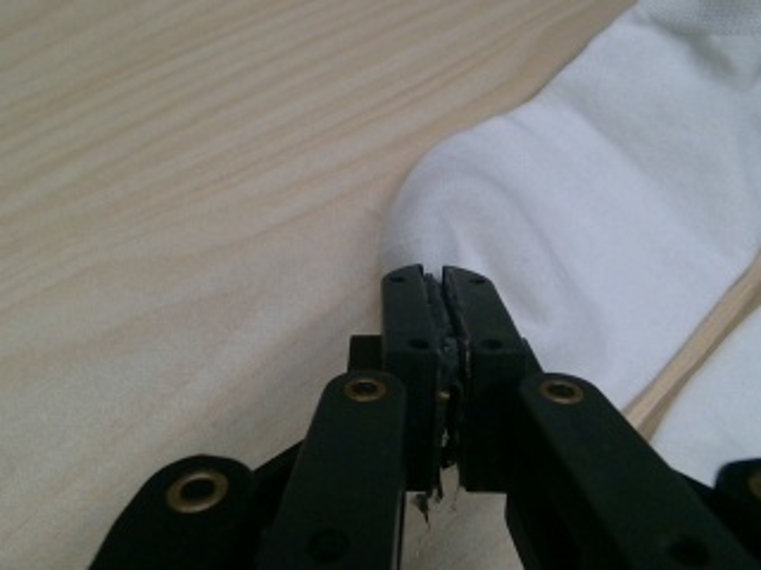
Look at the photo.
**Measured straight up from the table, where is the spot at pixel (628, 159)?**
0.0 cm

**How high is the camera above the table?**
11.6 cm

